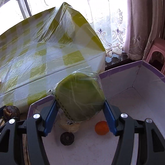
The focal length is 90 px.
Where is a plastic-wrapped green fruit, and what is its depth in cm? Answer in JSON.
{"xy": [81, 95], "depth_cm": 10.0}
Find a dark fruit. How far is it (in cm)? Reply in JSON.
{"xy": [67, 138], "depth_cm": 18.7}
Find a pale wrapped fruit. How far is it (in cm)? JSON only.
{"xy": [68, 126], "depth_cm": 20.5}
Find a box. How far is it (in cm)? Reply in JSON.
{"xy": [146, 108], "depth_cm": 20.9}
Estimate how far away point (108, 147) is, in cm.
16.9
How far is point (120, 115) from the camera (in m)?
0.074
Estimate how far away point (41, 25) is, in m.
0.461
